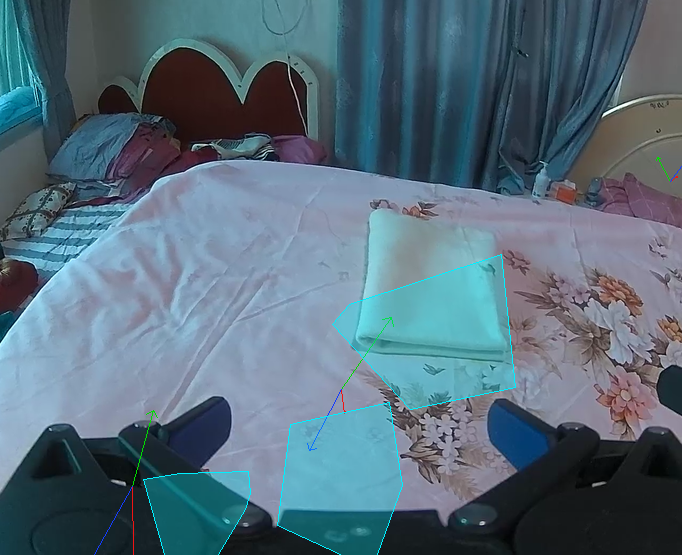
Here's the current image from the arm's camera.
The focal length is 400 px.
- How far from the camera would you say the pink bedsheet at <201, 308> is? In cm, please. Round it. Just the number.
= 51
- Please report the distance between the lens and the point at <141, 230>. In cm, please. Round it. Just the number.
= 66
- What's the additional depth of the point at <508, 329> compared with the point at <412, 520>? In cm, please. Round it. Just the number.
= 43
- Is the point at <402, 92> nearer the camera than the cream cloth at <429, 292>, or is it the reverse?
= cream cloth at <429, 292>
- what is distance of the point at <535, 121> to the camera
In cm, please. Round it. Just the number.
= 162
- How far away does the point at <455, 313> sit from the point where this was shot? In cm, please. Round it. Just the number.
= 48
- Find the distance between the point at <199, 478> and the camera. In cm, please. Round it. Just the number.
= 7
